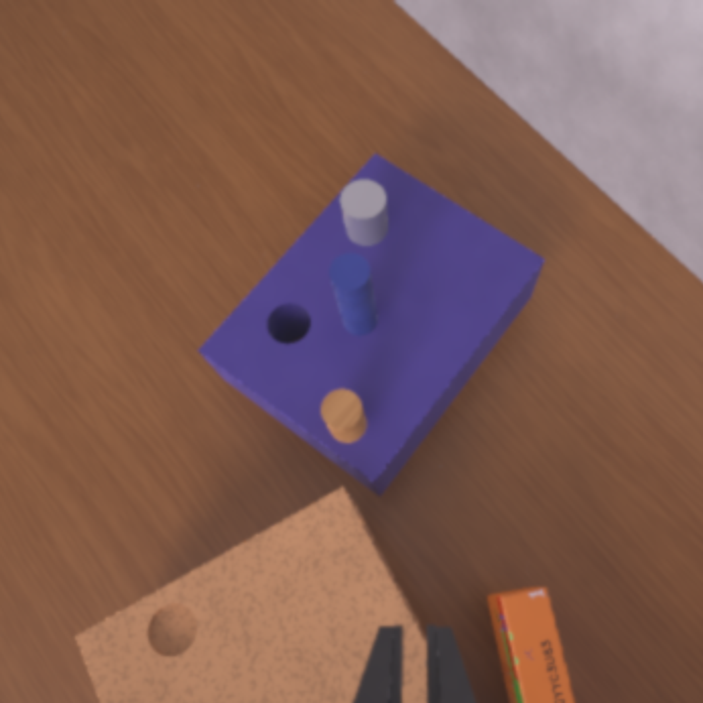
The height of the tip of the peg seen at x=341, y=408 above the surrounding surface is 26 mm.
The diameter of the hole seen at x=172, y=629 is 20 mm.
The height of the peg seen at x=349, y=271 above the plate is 49 mm.
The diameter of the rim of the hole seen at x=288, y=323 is 22 mm.
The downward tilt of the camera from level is 68°.
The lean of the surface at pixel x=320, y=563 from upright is 90°.
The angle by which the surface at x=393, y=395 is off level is 0°.
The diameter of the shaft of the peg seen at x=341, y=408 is 17 mm.
